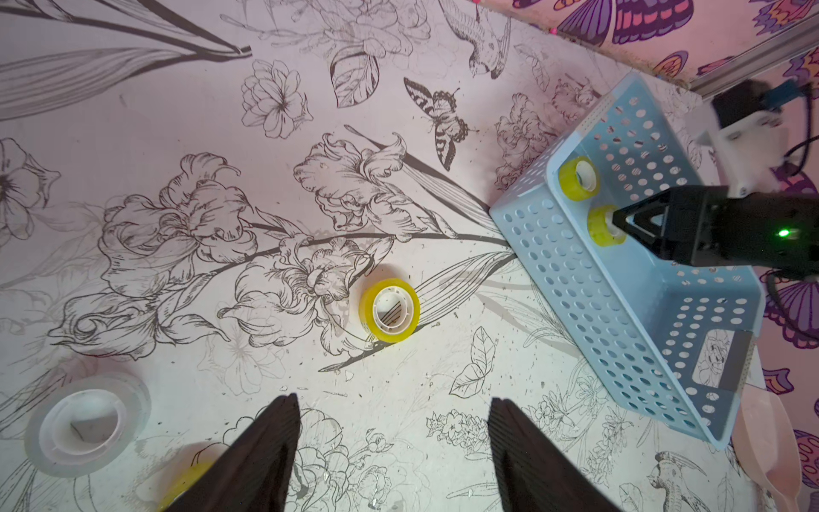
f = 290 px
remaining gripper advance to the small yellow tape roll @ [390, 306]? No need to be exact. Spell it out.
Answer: fourteen centimetres
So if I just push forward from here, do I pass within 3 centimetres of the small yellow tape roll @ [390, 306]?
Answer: no
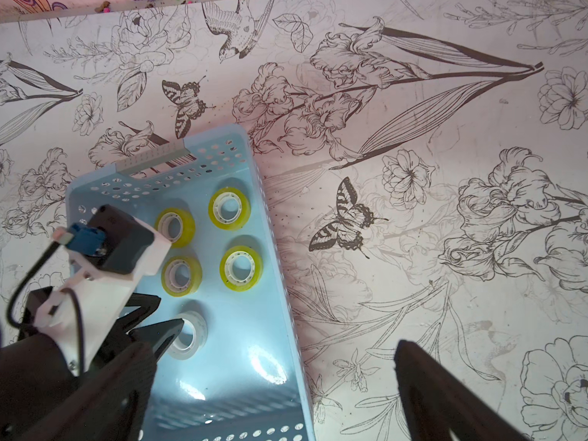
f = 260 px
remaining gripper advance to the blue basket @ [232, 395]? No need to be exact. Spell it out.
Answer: eleven centimetres
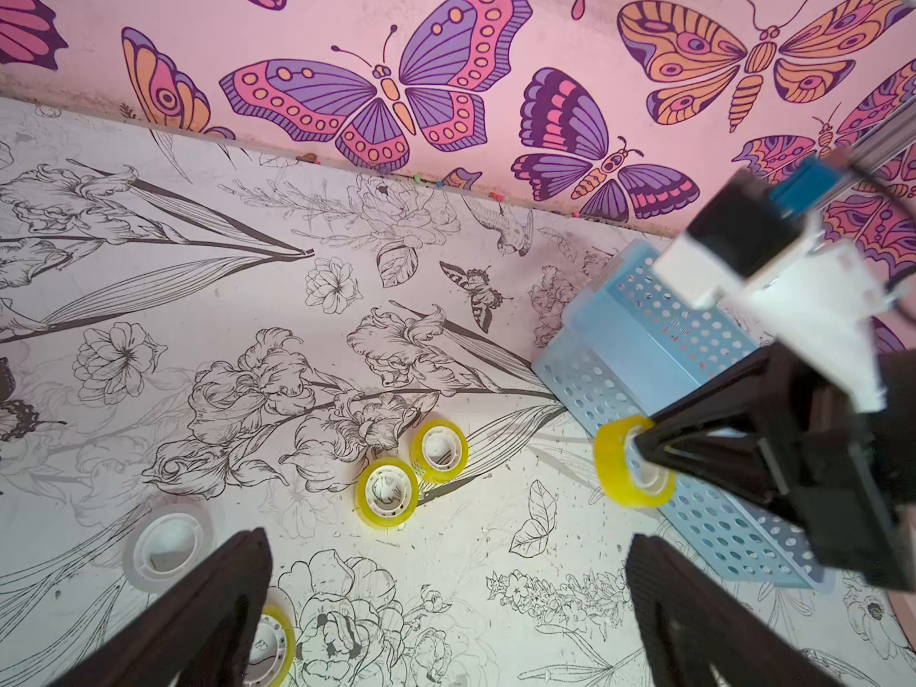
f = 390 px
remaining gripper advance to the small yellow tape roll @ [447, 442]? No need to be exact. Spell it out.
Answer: twenty centimetres
